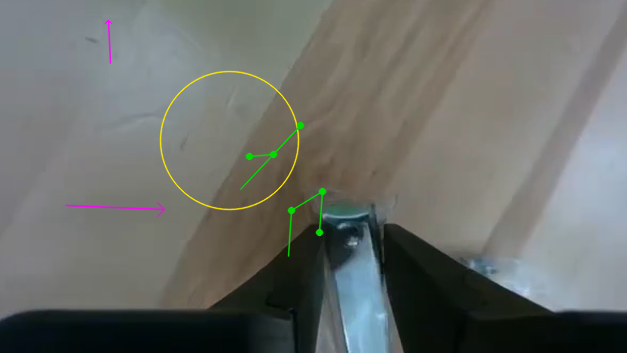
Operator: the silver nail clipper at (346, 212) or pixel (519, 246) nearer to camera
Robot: silver nail clipper at (346, 212)
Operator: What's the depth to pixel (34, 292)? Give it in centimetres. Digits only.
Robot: 10.1
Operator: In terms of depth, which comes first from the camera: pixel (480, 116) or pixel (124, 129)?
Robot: pixel (124, 129)
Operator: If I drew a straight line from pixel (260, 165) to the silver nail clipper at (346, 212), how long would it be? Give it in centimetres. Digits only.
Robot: 3.1
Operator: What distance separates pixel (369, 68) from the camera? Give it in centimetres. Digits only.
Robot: 11.4
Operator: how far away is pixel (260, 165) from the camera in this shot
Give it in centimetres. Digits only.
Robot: 11.1
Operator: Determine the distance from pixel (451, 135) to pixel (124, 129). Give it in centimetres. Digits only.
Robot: 10.7
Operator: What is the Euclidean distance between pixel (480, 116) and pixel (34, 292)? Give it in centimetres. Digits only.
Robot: 15.4
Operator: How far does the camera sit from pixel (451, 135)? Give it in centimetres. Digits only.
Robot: 12.3
